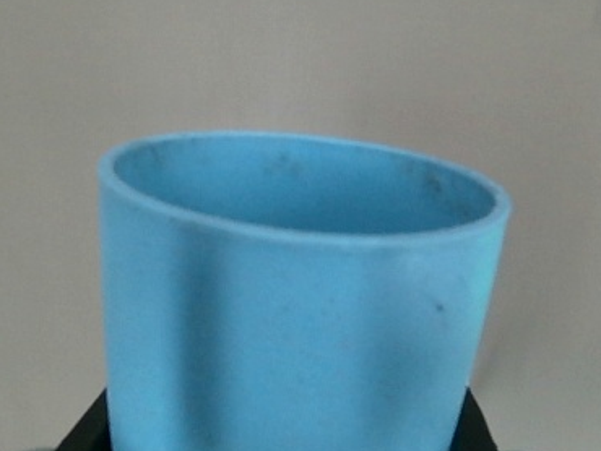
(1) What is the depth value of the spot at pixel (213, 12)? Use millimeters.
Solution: ~391 mm
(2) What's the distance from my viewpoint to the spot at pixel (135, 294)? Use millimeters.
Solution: ~100 mm
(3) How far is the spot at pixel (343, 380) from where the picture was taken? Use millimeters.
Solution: ~95 mm
